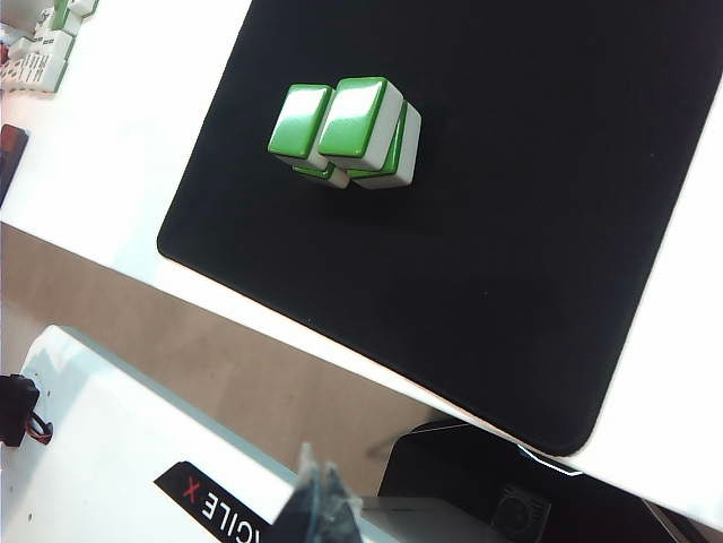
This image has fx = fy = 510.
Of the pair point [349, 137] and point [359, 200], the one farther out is point [359, 200].
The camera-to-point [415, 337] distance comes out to 0.265 meters.
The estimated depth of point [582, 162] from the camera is 0.236 meters.
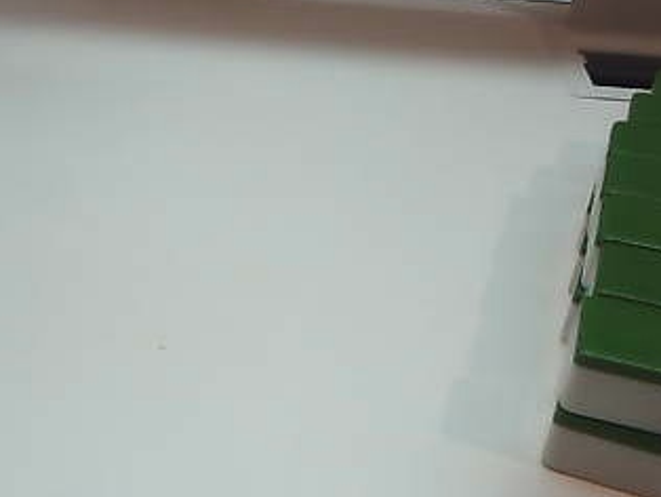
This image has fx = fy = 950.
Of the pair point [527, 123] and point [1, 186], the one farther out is point [527, 123].
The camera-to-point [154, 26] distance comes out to 0.581 meters.
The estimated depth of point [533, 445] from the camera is 0.301 meters.
